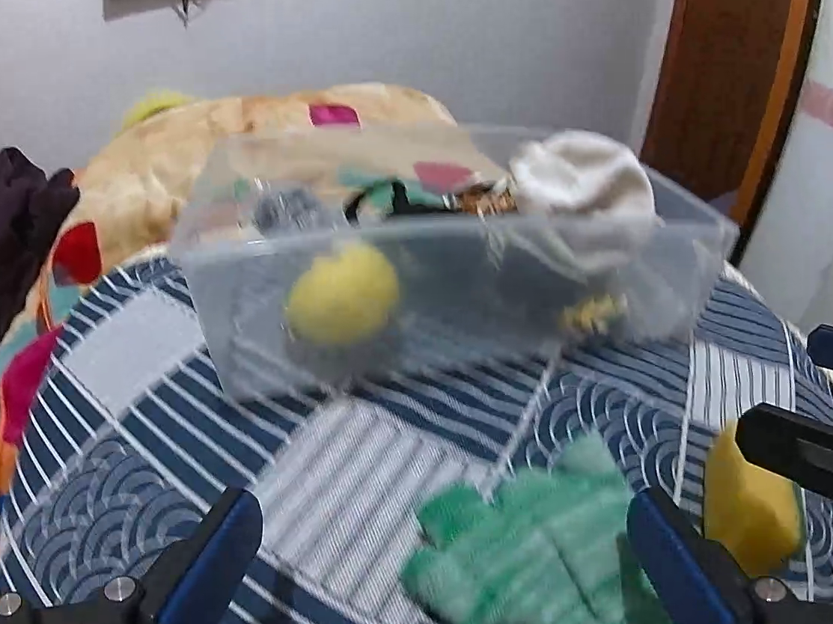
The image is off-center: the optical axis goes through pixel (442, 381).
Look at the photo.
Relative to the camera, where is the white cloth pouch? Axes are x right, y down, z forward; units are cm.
6.8, -8.1, 20.9
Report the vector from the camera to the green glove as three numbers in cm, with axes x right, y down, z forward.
2.8, 5.7, 11.2
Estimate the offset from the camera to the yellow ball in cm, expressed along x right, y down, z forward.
-3.7, -2.2, 16.2
